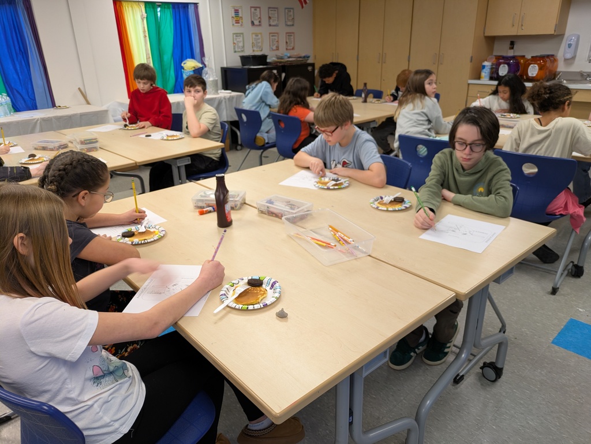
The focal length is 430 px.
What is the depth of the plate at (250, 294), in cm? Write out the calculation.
Opposite edges: (219, 297), (281, 289)
Physical size ≈ 17.8 cm
Size in pixels = √((281 − 219)² + (297 − 289)²) = 63 px
Distance from the camera = focal length × physical size / size in pixels = 430 × 17.8 / 63 = 121.5 cm
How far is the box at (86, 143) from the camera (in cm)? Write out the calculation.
Opposite edges: (69, 141), (98, 141)
Physical size ≈ 18.5 cm
Size in pixels = 98 − 69 = 29 px
Distance from the camera = focal length × physical size / size in pixels = 430 × 18.5 / 29 = 274.3 cm
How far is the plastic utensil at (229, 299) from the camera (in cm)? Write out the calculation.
Opposite edges: (214, 314), (245, 285)
Physical size ≈ 11.4 cm
Size in pixels = √((245 − 214)² + (314 − 285)²) = 42 px
Distance from the camera = focal length × physical size / size in pixels = 430 × 11.4 / 42 = 116.7 cm
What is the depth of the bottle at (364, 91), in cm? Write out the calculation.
Opposite edges: (365, 82), (364, 102)
Physical size ≈ 23.1 cm
Size in pixels = √((365 − 364)² + (102 − 82)²) = 20 px
Distance from the camera = focal length × physical size / size in pixels = 430 × 23.1 / 20 = 496.6 cm
